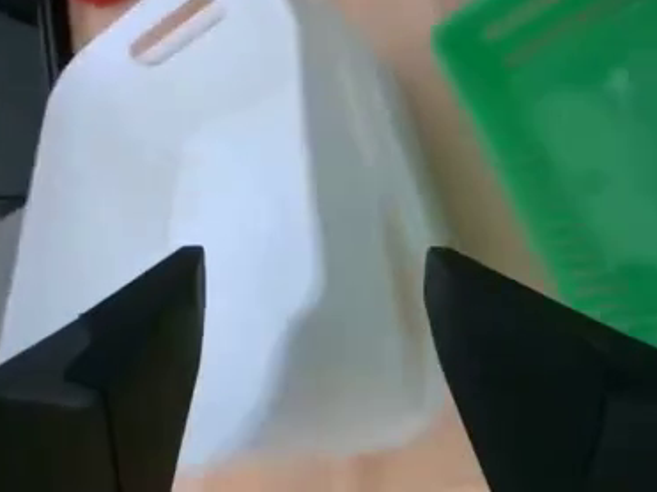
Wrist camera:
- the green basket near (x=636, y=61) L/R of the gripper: Right
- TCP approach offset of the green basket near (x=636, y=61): 0.16 meters
